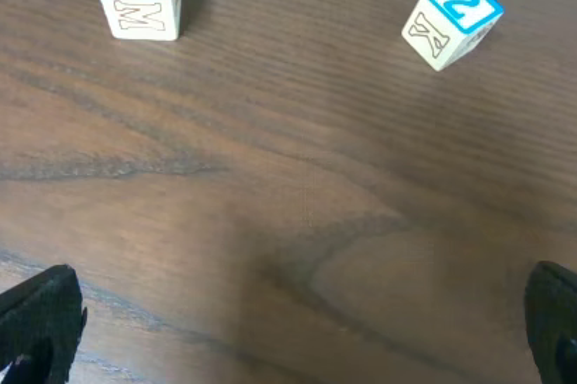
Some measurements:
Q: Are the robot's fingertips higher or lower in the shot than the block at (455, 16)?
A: The robot's fingertips are lower in the shot.
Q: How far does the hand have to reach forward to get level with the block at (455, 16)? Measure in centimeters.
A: 13.6 centimeters along the approach axis.
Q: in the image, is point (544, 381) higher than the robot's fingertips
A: No.
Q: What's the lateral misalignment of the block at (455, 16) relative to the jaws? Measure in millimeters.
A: Roughly 70 millimeters right.
